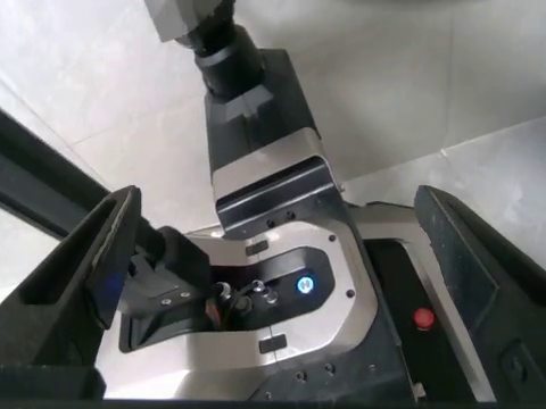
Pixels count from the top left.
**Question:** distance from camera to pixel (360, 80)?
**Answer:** 76.6 cm

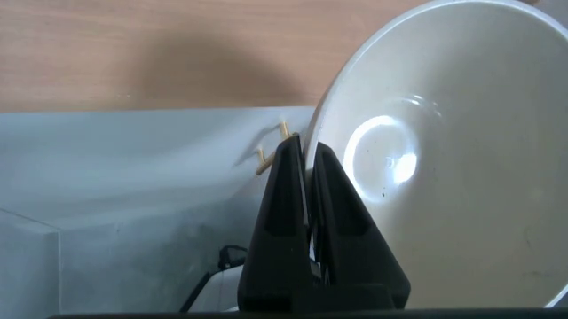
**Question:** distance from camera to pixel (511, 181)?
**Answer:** 16.2 cm

